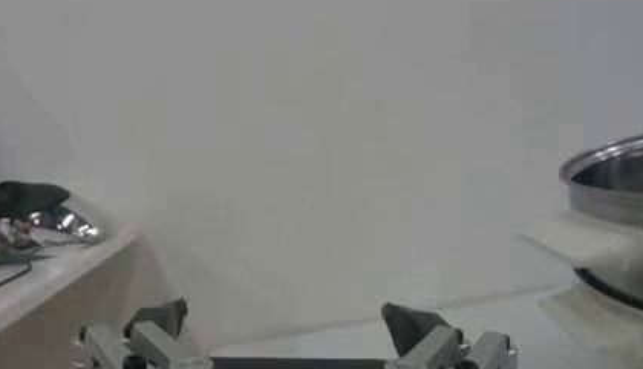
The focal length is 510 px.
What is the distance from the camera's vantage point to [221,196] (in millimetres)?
723

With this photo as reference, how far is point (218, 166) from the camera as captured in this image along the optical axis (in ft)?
2.35

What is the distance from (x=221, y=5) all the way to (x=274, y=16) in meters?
0.08

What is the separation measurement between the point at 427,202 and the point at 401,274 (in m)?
0.11

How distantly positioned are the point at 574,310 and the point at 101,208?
62.5 centimetres

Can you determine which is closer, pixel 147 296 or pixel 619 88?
pixel 619 88

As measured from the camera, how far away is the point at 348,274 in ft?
2.41

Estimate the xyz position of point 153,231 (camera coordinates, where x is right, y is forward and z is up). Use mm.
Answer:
(-253, 735, -71)

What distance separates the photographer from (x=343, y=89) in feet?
2.28

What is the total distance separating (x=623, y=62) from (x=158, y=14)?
0.62 metres

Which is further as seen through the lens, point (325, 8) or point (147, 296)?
point (147, 296)

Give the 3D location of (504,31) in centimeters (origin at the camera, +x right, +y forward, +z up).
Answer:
(23.4, 67.9, 19.8)

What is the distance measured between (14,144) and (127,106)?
19.5cm

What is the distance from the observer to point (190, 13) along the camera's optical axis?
2.252ft

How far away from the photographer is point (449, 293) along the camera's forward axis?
2.407ft

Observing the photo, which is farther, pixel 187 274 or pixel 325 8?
pixel 187 274

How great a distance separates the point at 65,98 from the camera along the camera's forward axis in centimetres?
70.9

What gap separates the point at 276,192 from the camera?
2.361ft

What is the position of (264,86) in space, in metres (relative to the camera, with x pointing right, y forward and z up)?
(-0.081, 0.698, 0.136)

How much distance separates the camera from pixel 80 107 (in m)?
0.71

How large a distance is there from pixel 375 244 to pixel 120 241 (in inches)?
14.13
